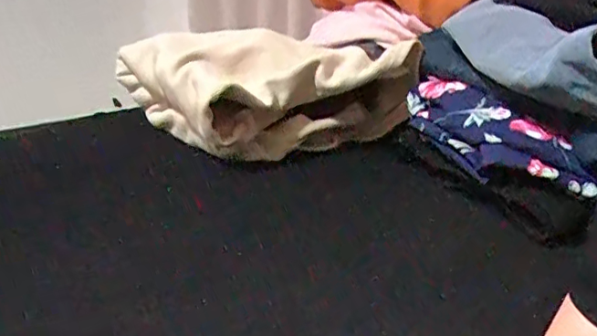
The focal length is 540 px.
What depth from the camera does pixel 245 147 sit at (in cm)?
53.4

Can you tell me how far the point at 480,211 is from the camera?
17.32 inches

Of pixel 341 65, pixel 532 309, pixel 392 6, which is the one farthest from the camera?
pixel 392 6

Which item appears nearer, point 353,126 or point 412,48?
point 412,48

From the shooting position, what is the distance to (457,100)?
492 mm

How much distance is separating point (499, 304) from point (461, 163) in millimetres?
118

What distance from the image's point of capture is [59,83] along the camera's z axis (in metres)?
0.61

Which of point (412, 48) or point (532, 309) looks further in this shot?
point (412, 48)

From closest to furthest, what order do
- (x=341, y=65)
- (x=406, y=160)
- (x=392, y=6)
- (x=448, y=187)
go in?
(x=448, y=187) → (x=406, y=160) → (x=341, y=65) → (x=392, y=6)

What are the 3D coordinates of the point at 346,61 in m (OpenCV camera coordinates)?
(0.050, -0.111, 0.562)

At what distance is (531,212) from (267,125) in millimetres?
255

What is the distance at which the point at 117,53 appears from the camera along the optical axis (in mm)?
634

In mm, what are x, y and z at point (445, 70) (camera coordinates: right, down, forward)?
(142, -94, 522)

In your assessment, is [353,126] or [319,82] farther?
[353,126]

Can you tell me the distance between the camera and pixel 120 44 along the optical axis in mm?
613

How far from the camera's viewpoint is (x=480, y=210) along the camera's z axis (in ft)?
1.44

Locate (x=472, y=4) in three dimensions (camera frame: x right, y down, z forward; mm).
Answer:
(183, -172, 566)

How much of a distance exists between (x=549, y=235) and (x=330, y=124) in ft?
0.83

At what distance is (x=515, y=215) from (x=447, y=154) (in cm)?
7.7

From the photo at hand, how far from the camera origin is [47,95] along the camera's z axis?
0.63 metres

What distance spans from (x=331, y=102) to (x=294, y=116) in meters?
0.05

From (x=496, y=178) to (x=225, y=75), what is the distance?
26.1 centimetres

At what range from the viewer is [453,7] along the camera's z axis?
590 mm
